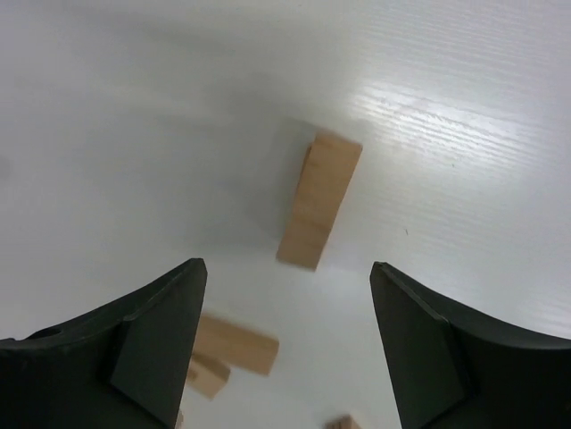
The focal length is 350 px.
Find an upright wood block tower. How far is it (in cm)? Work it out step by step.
Position in the image: (319, 201)
Edges: (290, 264), (340, 136)
Span in the image = √((340 - 290)² + (264 - 136)²) = 137 px
True span ≈ 7.6 cm
Depth = focal length × true span / span in the image = 350 × 7.6 / 137 = 19.4 cm
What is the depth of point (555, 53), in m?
0.188
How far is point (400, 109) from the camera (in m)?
0.204
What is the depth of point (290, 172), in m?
0.223
